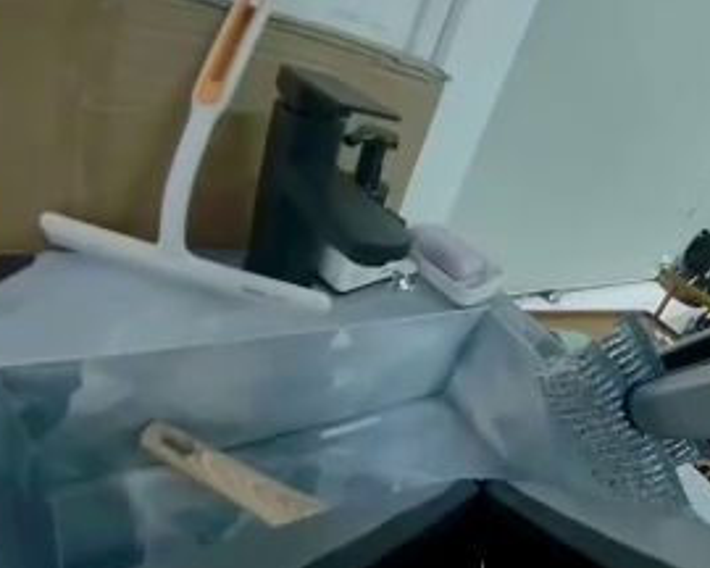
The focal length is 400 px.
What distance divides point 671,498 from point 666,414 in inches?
2.08

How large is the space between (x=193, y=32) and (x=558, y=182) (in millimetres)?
982

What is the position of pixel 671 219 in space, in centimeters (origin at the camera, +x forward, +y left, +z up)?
(145.9, -145.8, 32.1)

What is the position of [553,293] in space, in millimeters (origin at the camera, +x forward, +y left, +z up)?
(1317, -714, -33)

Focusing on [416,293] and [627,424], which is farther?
[416,293]

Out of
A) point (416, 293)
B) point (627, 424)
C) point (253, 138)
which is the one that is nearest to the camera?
point (627, 424)

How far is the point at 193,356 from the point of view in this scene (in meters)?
0.274

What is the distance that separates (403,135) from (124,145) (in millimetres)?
251

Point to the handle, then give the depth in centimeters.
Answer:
(232, 477), 27.1 centimeters

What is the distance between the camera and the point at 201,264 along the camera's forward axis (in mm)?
303

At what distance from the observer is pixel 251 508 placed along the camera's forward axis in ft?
0.839

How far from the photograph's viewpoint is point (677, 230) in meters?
1.548

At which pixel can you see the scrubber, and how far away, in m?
[608, 406], 0.149 m

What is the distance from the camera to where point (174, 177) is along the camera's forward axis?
0.909ft

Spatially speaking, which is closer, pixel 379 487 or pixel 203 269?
pixel 203 269

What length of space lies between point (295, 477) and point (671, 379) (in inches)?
12.26

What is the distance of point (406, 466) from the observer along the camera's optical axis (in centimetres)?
36.9

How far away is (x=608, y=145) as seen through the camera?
97.3cm

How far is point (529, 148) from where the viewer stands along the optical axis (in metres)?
0.853
